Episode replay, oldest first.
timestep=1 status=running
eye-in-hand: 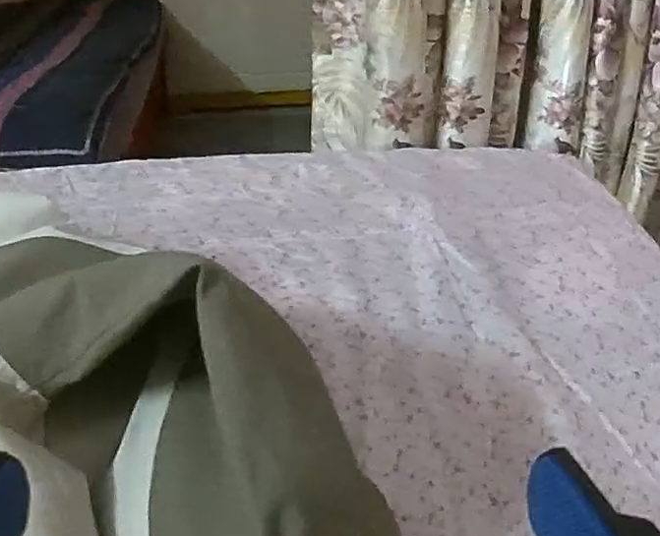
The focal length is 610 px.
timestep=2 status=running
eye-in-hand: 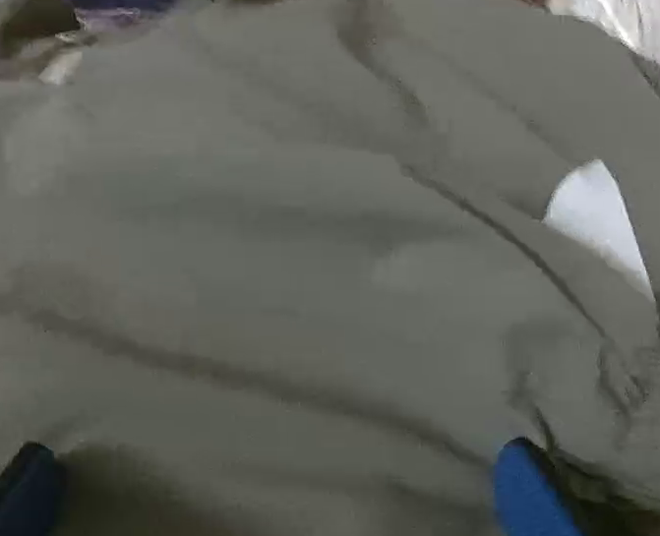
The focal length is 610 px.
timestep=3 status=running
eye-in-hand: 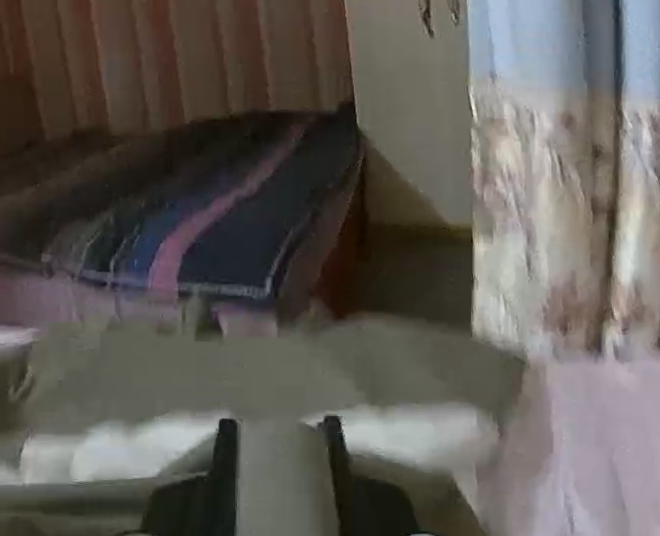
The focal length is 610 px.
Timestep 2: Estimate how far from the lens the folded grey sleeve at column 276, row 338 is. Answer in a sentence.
Looking through the camera, the folded grey sleeve at column 276, row 338 is about 5.0 in away.

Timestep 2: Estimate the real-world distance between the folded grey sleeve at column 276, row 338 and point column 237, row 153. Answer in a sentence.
Taking depth into account, the folded grey sleeve at column 276, row 338 and point column 237, row 153 are 1.9 in apart.

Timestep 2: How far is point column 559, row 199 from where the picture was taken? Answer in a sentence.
In camera coordinates, point column 559, row 199 has a depth of 5.8 in.

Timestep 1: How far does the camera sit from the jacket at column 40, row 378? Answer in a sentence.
In camera coordinates, the jacket at column 40, row 378 has a depth of 7.8 in.

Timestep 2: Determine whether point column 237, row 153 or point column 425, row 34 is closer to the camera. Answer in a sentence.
Of point column 237, row 153 and point column 425, row 34, the lower depth value goes to point column 237, row 153.

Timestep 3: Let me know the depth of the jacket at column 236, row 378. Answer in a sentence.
The distance between the lens and the jacket at column 236, row 378 is 18.7 in.

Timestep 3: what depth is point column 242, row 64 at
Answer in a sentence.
The range from the camera to point column 242, row 64 is 127.9 in.

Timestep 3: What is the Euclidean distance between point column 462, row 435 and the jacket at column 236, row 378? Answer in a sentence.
Between point column 462, row 435 and the jacket at column 236, row 378, the distance is 7.3 in.

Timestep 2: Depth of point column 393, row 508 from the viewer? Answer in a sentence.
The camera is separated from point column 393, row 508 by 4.2 in.

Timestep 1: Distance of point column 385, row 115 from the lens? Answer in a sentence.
Along the camera's viewing axis, point column 385, row 115 is 24.3 in out.

